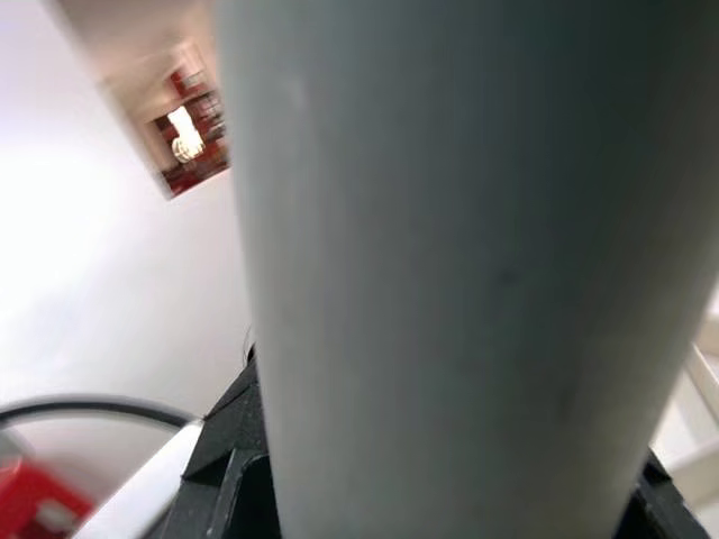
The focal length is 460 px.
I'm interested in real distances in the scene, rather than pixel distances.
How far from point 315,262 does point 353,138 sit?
1.9 centimetres

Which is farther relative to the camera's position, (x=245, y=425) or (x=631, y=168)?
(x=245, y=425)

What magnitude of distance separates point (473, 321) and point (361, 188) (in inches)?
0.95

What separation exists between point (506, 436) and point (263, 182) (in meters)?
0.054

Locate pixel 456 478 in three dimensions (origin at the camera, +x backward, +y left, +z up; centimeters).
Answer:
(-7.4, -1.6, -3.5)

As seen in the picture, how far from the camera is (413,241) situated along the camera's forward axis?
0.202 feet

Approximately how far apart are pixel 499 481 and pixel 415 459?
0.014 metres

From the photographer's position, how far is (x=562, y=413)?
6.8cm

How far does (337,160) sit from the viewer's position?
0.062 meters

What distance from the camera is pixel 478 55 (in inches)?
2.16

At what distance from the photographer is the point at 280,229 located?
70mm

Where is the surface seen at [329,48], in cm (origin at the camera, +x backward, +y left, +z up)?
(-5.8, 0.4, 2.8)

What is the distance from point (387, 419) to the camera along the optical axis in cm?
7.2

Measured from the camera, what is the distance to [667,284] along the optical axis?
0.206ft

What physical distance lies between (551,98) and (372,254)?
3.0cm

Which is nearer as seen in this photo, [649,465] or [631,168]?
[631,168]

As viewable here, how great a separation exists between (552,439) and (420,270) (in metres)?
0.035

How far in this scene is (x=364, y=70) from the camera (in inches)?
2.26

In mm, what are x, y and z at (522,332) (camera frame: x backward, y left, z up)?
(-63, -23, -9)

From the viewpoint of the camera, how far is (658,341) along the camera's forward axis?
65 mm
